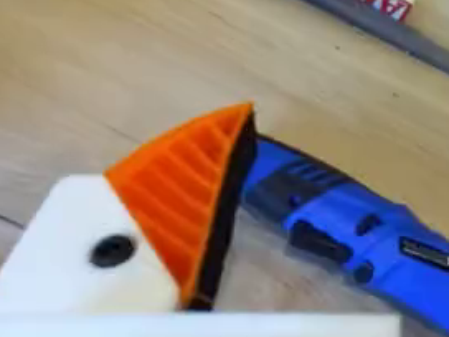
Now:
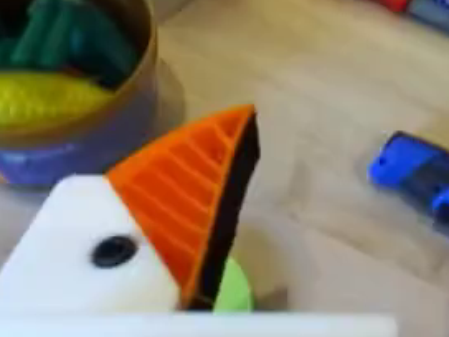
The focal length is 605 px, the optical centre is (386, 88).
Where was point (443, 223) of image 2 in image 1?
[297, 247]
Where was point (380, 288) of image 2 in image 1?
hidden
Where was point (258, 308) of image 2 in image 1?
out of view
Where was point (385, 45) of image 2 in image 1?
[233, 15]
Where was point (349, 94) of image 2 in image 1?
[181, 78]
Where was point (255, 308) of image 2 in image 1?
out of view
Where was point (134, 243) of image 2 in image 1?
on the gripper
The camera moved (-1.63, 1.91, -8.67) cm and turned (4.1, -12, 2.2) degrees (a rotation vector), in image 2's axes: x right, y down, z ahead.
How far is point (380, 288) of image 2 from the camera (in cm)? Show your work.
In image 1: hidden, so can't triangulate
Depth: about 39.2 cm
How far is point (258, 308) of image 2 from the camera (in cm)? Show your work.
In image 1: out of view, so can't triangulate
Depth: about 36.8 cm
